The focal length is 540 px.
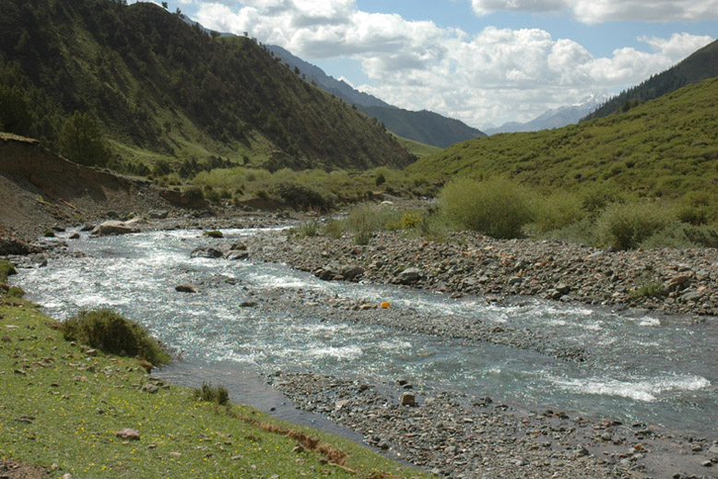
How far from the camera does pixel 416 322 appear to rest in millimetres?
15203

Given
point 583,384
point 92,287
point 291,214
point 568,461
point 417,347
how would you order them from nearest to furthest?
point 568,461
point 583,384
point 417,347
point 92,287
point 291,214

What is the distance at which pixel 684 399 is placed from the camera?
33.2 ft

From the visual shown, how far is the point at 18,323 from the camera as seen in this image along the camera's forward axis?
11383 millimetres

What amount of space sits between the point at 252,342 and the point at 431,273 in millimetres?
9179

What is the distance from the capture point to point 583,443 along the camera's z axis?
327 inches

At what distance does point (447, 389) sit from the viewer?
10578 mm

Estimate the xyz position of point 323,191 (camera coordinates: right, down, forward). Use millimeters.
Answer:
(-3420, -4680, 52531)

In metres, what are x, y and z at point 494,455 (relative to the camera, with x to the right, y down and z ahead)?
(2.00, 3.18, 7.93)

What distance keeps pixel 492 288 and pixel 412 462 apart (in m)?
11.9

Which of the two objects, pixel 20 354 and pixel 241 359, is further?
pixel 241 359

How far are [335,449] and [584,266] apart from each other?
1475 centimetres

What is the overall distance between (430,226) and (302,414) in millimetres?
19403

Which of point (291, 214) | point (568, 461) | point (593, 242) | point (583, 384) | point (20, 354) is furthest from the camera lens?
point (291, 214)

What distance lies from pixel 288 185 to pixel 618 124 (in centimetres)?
4108

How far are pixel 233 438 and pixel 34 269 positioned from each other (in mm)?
17292

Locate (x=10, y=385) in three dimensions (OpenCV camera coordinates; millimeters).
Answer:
(-4930, 2061, 7613)

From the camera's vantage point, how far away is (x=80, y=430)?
652 centimetres

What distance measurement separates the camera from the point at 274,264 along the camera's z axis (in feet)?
79.8

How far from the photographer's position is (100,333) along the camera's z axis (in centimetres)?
1122

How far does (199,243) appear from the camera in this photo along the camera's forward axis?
29.9 metres

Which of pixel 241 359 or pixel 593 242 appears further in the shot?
pixel 593 242

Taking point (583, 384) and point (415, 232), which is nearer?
point (583, 384)
